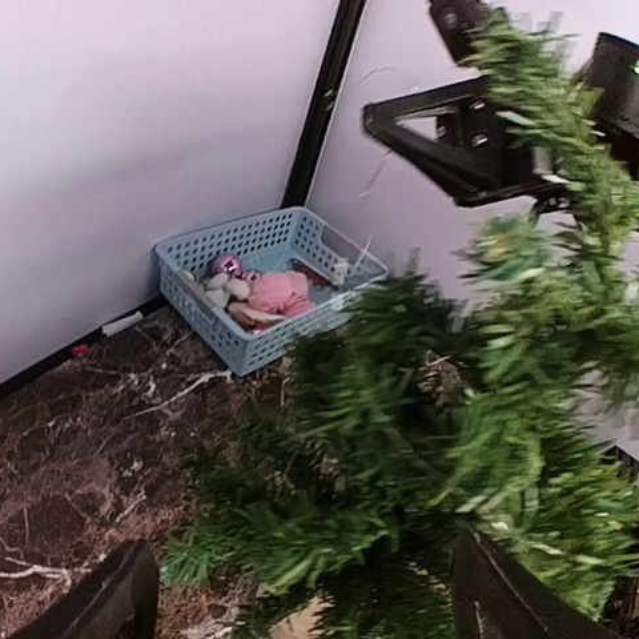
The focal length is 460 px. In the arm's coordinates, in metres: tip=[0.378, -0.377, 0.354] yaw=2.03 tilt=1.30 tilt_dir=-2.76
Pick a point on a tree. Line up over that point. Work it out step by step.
Tree: at (431, 425)
Going straight down, the gripper lands: below the image
Error right in the image ≈ 0.043 m
Error up in the image ≈ 0.048 m
Image right, in the arm's axes = (cos(yaw), sin(yaw)) = (cos(2.03), sin(2.03)) = (-0.443, 0.896)
Image up, in the arm's axes = (-sin(yaw), cos(yaw)) = (-0.896, -0.443)
Move = error right × image right + error up × image up = 0.043 × (-0.443, 0.896) + 0.048 × (-0.896, -0.443) = (-0.062, 0.017) m
Goal = tip + move = (0.378, -0.377) + (-0.062, 0.017) = (0.316, -0.360) m
Distance to move = √((-0.062)² + 0.017²) = 0.064 m
Already lined up (within 0.02 m)? 0.064 ≥ 0.02, so no
